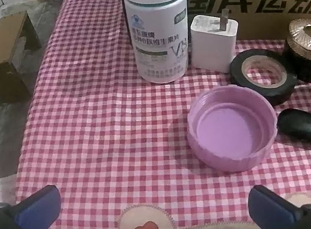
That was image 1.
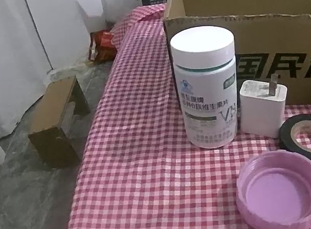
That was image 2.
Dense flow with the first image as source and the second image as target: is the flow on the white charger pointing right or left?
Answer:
right
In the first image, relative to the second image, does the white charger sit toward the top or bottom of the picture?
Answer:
top
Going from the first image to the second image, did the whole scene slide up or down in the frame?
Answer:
down
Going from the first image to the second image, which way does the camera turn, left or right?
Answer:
left
